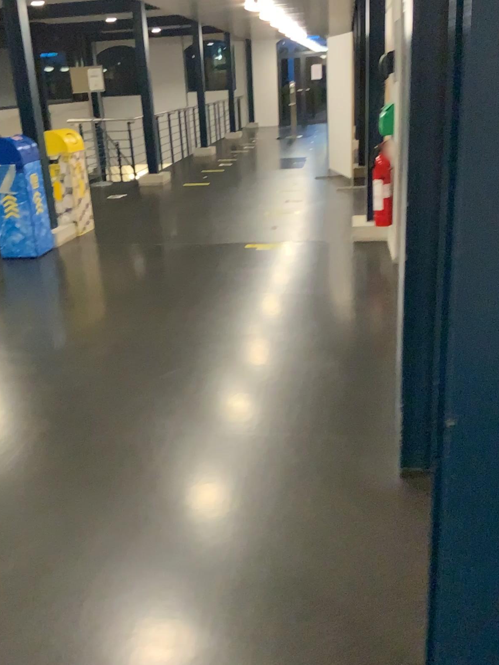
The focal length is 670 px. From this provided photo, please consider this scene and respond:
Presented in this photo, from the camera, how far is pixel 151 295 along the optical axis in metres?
4.69

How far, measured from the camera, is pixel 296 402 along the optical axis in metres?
3.12

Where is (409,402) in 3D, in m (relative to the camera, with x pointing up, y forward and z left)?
(-0.25, 2.41, -0.57)

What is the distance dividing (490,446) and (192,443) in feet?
5.82

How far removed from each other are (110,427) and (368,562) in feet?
4.43

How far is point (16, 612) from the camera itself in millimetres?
1964

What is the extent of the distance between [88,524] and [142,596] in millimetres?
427

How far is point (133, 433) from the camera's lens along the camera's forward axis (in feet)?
9.57

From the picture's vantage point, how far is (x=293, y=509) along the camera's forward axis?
2.37 metres

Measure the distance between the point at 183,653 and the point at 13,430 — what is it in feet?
4.96

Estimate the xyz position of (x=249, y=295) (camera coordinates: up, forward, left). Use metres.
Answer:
(0.26, 4.60, 0.00)

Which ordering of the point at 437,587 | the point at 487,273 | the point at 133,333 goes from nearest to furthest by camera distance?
the point at 487,273
the point at 437,587
the point at 133,333

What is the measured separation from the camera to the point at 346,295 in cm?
452

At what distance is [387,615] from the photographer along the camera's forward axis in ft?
6.20

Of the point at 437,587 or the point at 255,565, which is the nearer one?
the point at 437,587

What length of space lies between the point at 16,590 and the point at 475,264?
1.69 metres

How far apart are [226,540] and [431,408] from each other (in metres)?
0.84

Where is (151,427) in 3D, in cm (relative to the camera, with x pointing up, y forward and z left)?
(-42, 296, 43)

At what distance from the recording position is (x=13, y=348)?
389 centimetres

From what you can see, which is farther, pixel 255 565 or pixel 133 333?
pixel 133 333

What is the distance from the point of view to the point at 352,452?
269 cm

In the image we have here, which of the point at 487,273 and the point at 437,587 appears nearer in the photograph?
the point at 487,273

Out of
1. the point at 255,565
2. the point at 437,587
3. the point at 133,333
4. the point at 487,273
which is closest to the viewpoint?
the point at 487,273
